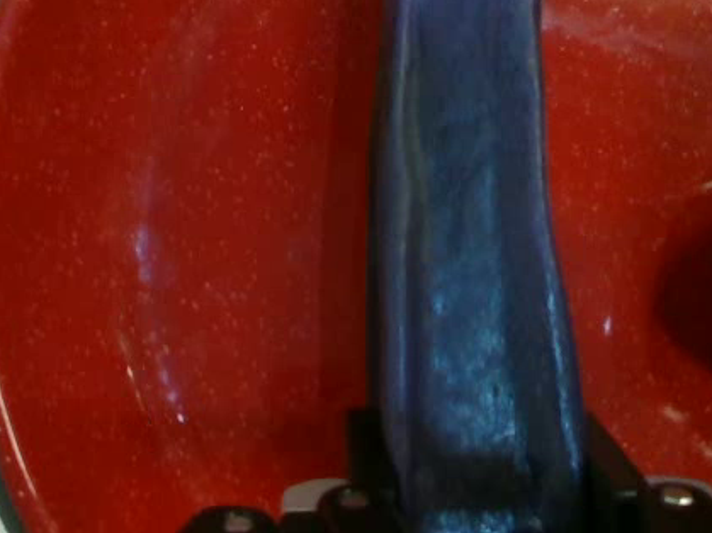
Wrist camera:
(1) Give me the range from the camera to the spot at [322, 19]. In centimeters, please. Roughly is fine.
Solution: roughly 23 centimeters
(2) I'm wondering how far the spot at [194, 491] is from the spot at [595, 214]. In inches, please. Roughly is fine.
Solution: roughly 4 inches
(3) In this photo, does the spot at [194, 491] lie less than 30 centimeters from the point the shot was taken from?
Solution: yes
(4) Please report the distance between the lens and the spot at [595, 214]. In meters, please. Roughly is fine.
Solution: roughly 0.23 meters
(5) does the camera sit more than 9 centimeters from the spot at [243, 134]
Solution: yes
